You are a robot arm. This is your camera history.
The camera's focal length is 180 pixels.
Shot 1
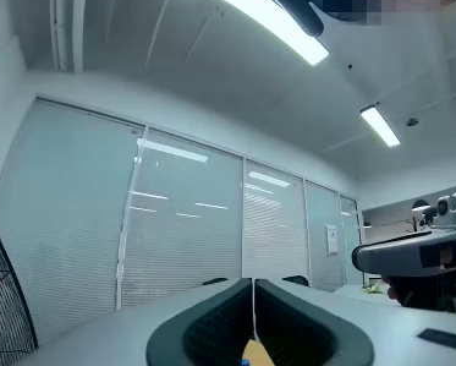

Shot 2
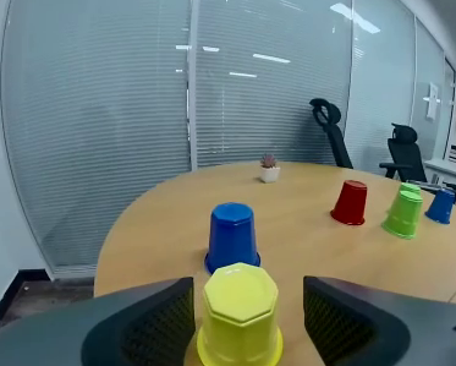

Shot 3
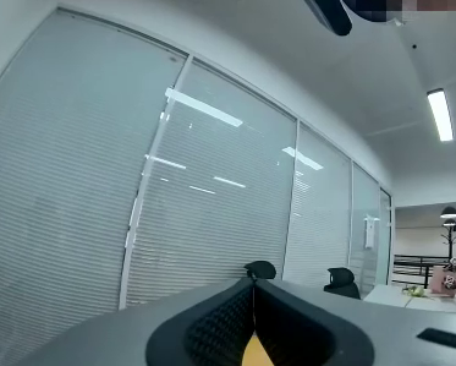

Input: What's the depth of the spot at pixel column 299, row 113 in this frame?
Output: Measured from the camera, the spot at pixel column 299, row 113 is 1.71 m away.
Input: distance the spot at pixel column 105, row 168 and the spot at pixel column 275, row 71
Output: The estimated distance from the spot at pixel column 275, row 71 to the spot at pixel column 105, row 168 is 1.68 m.
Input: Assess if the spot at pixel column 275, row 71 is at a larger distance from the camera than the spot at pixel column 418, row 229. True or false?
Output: false
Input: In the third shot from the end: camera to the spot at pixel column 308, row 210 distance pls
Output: The estimated depth of the spot at pixel column 308, row 210 from the camera is 2.55 m.
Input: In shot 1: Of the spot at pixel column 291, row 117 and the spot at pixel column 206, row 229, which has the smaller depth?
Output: In the comparison between the spot at pixel column 291, row 117 and the spot at pixel column 206, row 229, the closer to the camera is the spot at pixel column 206, row 229.
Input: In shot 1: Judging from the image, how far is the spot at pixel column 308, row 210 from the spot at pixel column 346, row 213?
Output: A string stretched from the spot at pixel column 308, row 210 to the spot at pixel column 346, row 213 would measure 1.31 m.
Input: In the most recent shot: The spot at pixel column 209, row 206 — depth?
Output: The distance between the camera and the spot at pixel column 209, row 206 comes out to 1.14 m.
